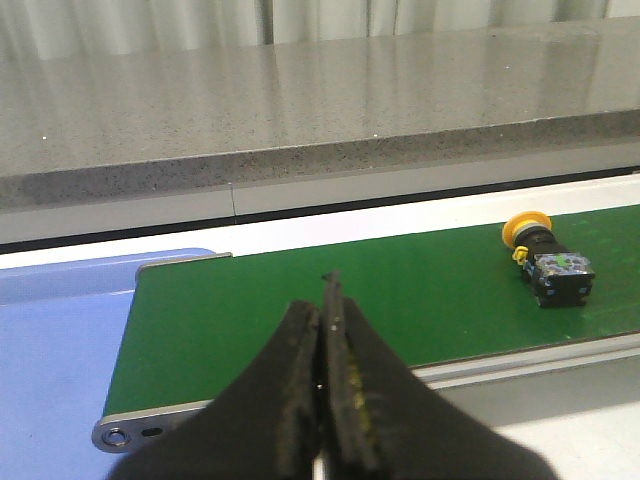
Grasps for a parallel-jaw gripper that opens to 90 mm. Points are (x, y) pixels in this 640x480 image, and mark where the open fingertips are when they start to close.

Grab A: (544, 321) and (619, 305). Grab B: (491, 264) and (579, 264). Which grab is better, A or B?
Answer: B

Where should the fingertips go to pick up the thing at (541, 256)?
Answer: [[501, 269], [560, 237]]

